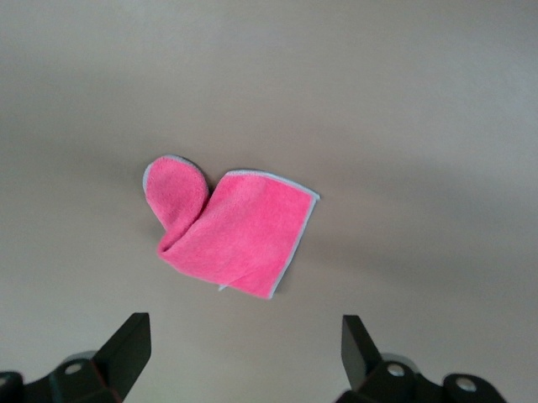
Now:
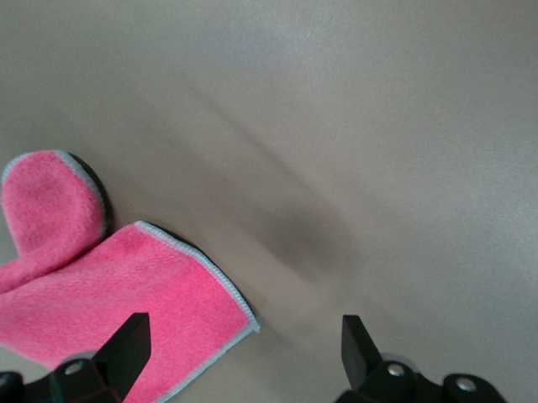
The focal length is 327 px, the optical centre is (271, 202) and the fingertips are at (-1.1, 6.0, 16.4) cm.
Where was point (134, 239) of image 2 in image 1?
[230, 182]
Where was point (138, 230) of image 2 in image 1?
[230, 176]
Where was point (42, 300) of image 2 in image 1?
[199, 237]
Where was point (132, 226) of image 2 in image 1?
[226, 175]
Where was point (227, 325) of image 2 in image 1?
[301, 207]
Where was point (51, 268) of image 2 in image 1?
[195, 218]
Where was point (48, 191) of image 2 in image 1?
[170, 179]
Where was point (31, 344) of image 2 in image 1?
[204, 263]
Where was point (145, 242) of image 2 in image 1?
[238, 180]
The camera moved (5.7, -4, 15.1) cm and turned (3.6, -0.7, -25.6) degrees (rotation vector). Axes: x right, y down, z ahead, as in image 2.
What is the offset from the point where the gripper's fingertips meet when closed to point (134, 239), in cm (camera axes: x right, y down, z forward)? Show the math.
In image 1: (230, 182)
Lens distortion: small
Without the rotation = (230, 182) rotated by (-3.6, 0.7, 25.6) degrees = (242, 187)
Shift in x = 242 - 134 = 108 px
Pixels from centre = 242 - 271 = -29 px
Depth = (focal length * move right - pixels from centre * move ahead) / shift = (327 * 5.7 - (-29) * 15.1) / 108 = (1863.9 - (-437.9)) / 108 = 2301.8 / 108 = 21.3 cm
Right of the camera = (x - centre x) * depth / focal length = (134 - 271) * 21.3 / 327 = -8.9 cm
Down from the camera = (y - centre y) * depth / focal length = (239 - 202) * 21.3 / 327 = 2.4 cm
From the fingertips = (right, down, depth) - fingertips = (-8.9, 2.4, 21.3) - (-1.1, 6.0, 16.4) = (-7.8, -3.6, 4.9) cm
Would the fingertips close on that exact spot? no
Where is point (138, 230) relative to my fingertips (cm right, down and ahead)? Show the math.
In image 1: (230, 176)
Lens distortion: small
Without the rotation = (230, 176) rotated by (-3.6, 0.7, 25.6) degrees = (245, 182)
Shift in x = 245 - 138 = 107 px
Pixels from centre = 245 - 271 = -26 px
Depth = (focal length * move right - pixels from centre * move ahead) / shift = (327 * 5.7 - (-26) * 15.1) / 107 = (1863.9 - (-392.6)) / 107 = 2256.5 / 107 = 21.1 cm
Right of the camera = (x - centre x) * depth / focal length = (138 - 271) * 21.1 / 327 = -8.6 cm
Down from the camera = (y - centre y) * depth / focal length = (230 - 202) * 21.1 / 327 = 1.8 cm
From the fingertips = (right, down, depth) - fingertips = (-8.6, 1.8, 21.1) - (-1.1, 6.0, 16.4) = (-7.5, -4.2, 4.7) cm
Would the fingertips close on that exact spot? no
